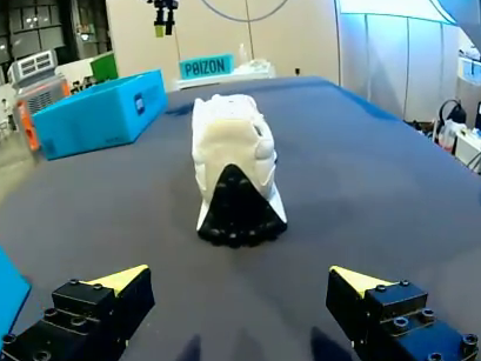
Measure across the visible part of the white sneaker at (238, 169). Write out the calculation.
Physical span ≈ 7.3 cm
Opposite edges: (195, 172), (274, 167)
Span in the image = √((274 - 195)² + (172 - 167)²) = 79 px
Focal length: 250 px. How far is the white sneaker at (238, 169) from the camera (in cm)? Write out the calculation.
Depth = focal length × physical span / span in the image = 250 × 7.3 / 79 = 23.1 cm
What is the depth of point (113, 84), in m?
0.798
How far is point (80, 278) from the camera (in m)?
0.209
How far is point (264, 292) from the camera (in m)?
0.191
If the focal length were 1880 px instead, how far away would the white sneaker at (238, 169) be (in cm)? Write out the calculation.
Depth = focal length × physical span / span in the image = 1880 × 7.3 / 79 = 173.7 cm
